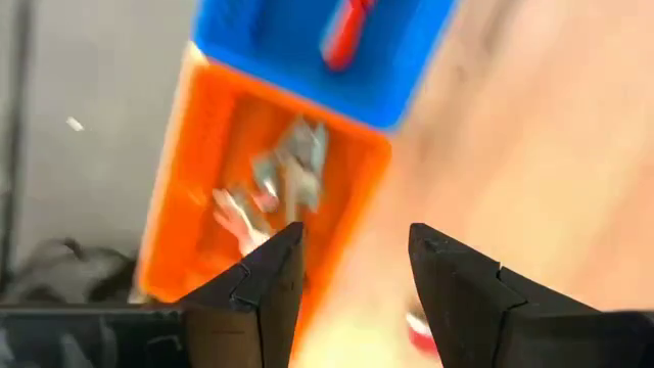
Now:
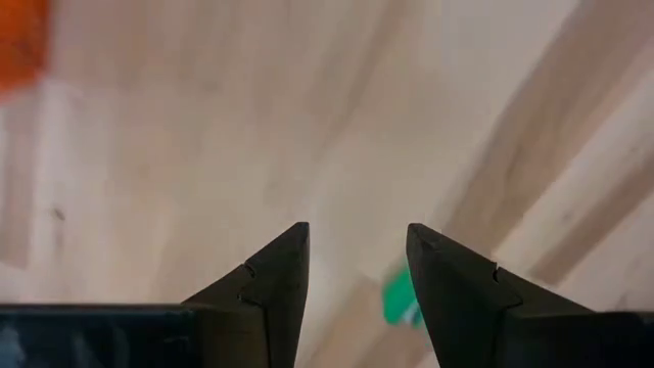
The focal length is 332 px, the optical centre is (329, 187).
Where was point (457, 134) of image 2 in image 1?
out of view
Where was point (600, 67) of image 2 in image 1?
out of view
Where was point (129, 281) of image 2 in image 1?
out of view
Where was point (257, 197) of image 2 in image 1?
out of view
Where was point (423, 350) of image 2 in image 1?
out of view
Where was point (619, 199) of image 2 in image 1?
out of view
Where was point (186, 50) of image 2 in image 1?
hidden
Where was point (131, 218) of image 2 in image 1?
out of view
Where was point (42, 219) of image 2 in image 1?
out of view
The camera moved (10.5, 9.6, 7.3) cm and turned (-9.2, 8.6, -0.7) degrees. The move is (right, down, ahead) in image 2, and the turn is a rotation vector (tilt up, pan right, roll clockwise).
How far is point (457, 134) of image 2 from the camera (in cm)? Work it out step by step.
In image 1: out of view, so can't triangulate
Estimated depth: about 16.5 cm
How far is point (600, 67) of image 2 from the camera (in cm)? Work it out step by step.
In image 1: out of view, so can't triangulate
Estimated depth: about 14.7 cm
